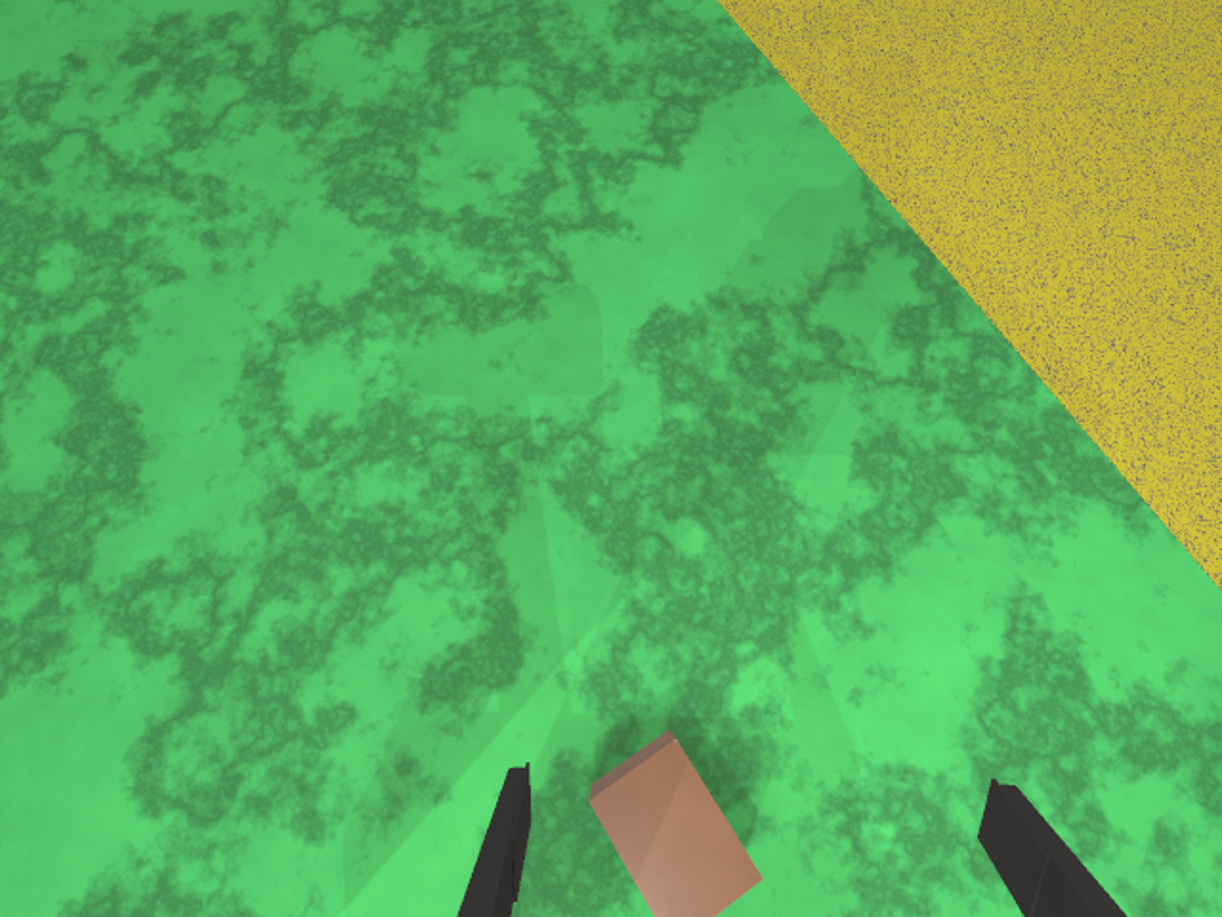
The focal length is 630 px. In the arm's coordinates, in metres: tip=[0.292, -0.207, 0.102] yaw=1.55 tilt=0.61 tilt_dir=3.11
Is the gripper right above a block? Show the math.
Block: pixel (673, 833)
Going straight down, the gripper lands at: (672, 713)
Error right in the picture: about -0.003 m
Error up in the picture: about -0.044 m
Picture right, in the arm's axes = (cos(yaw), sin(yaw)) = (cos(1.55), sin(1.55)) = (0.021, 1.000)
Picture up, in the arm's axes = (-sin(yaw), cos(yaw)) = (-1.000, 0.021)
Move = error right * picture right + error up * picture up = -0.003 * (0.021, 1.000) + (-0.044) * (-1.000, 0.021) = (0.044, -0.004) m
Target = tip + move = (0.292, -0.207) + (0.044, -0.004) = (0.336, -0.211) m
Length of the move = sqrt(0.044^2 + (-0.004)^2) = 0.044 m
Lined up (within 0.02 m)? 0.044 >= 0.02, so no
